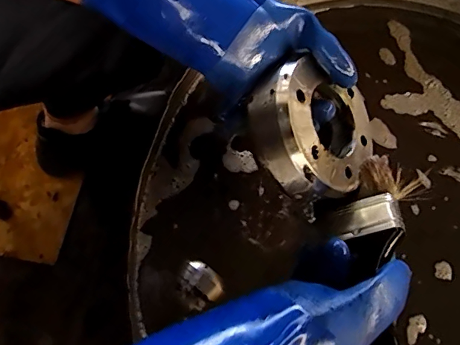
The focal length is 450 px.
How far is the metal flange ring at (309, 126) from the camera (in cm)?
39.1
